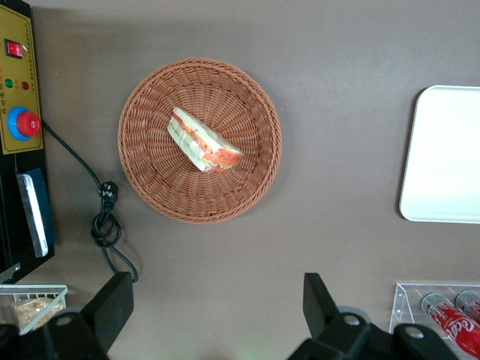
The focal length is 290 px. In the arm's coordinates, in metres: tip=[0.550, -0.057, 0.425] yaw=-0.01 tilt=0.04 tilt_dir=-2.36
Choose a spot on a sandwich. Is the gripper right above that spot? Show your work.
Sandwich: at (202, 141)
Spot straight below the gripper: (240, 170)
Offset right in the picture: about -0.056 m
Offset up in the picture: about 0.061 m
Picture right, in the arm's axes = (cos(yaw), sin(yaw)) = (cos(-0.01), sin(-0.01)) = (1.000, -0.010)
Picture up, in the arm's axes = (-sin(yaw), cos(yaw)) = (0.010, 1.000)
Move = offset right * picture right + offset up * picture up = -0.056 * (1.000, -0.010) + 0.061 * (0.010, 1.000) = (-0.055, 0.062) m
Target = tip + move = (0.550, -0.057) + (-0.055, 0.062) = (0.495, 0.005) m
Length of the move = sqrt((-0.055)^2 + 0.062^2) = 0.083 m
Lined up (within 0.02 m)? 0.083 >= 0.02, so no
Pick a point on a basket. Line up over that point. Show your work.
Basket: at (150, 172)
Spot straight below the gripper: (240, 170)
Offset right in the picture: about -0.173 m
Offset up in the picture: about -0.002 m
Picture right, in the arm's axes = (cos(yaw), sin(yaw)) = (cos(-0.01), sin(-0.01)) = (1.000, -0.010)
Picture up, in the arm's axes = (-sin(yaw), cos(yaw)) = (0.010, 1.000)
Move = offset right * picture right + offset up * picture up = -0.173 * (1.000, -0.010) + (-0.002) * (0.010, 1.000) = (-0.173, 0.000) m
Target = tip + move = (0.550, -0.057) + (-0.173, 0.000) = (0.377, -0.057) m
Length of the move = sqrt((-0.173)^2 + 0.000^2) = 0.173 m
Already lined up (within 0.02 m)? 0.173 >= 0.02, so no
